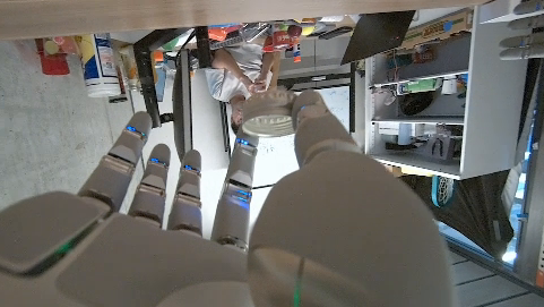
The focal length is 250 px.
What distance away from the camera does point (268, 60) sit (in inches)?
69.79

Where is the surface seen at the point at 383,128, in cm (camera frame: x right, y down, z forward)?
(98.8, -19.6, 248.2)

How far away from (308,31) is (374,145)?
177.0cm

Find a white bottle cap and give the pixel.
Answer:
(265, 112)

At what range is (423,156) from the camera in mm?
2296

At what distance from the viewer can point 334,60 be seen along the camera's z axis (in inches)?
93.16

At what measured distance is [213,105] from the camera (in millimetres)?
2187

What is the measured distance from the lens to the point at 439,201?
2322 mm

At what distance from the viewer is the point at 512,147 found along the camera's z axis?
1.928 m

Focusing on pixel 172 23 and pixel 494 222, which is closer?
pixel 172 23

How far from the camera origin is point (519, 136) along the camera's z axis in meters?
1.920

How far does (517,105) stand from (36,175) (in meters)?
2.567

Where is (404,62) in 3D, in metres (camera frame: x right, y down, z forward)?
(1.112, -0.710, 2.431)

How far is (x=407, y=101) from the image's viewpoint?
2.362m

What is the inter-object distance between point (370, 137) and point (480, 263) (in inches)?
49.81

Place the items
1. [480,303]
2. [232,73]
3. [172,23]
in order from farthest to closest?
1. [480,303]
2. [232,73]
3. [172,23]

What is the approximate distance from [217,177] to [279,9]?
1964 millimetres
